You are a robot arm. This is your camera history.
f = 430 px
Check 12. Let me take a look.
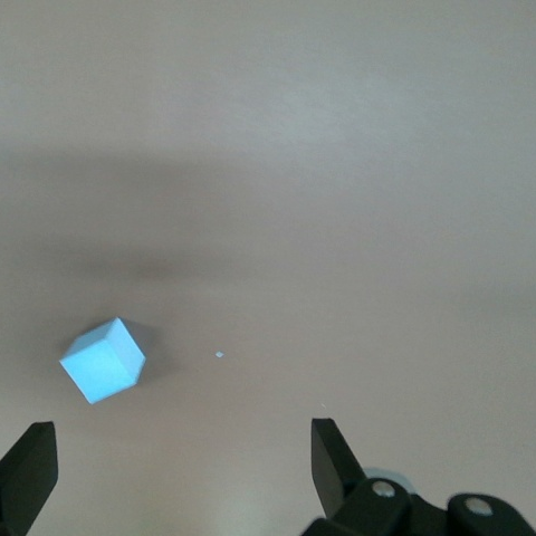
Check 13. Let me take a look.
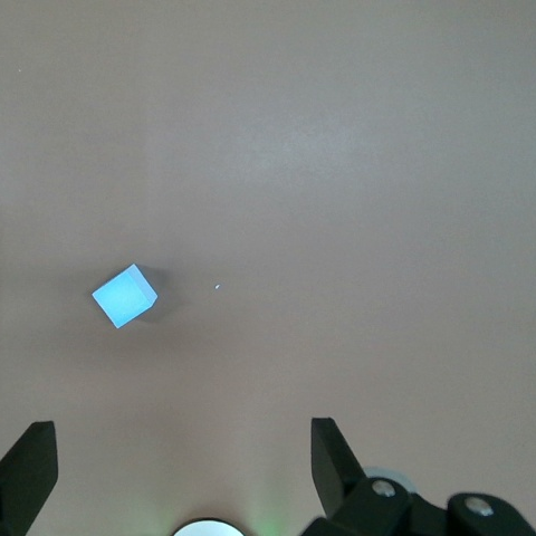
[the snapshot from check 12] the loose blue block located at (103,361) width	3.2 inches
